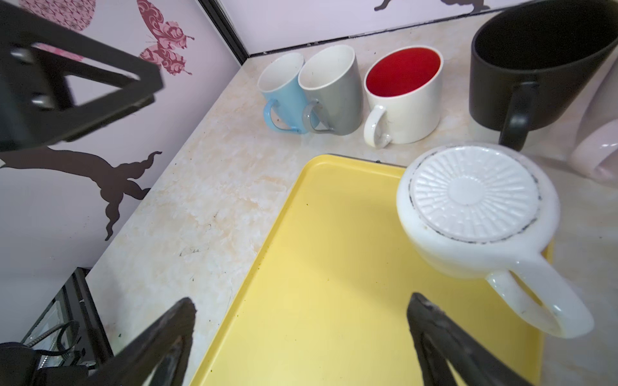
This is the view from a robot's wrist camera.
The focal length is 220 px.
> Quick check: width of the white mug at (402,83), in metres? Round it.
0.08m.
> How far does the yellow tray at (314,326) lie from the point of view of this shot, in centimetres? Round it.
23cm.
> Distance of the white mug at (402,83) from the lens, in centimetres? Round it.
29cm.
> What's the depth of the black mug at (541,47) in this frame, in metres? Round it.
0.20m.
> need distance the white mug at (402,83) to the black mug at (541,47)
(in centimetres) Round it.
13cm.
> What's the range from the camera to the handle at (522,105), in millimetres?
168mm.
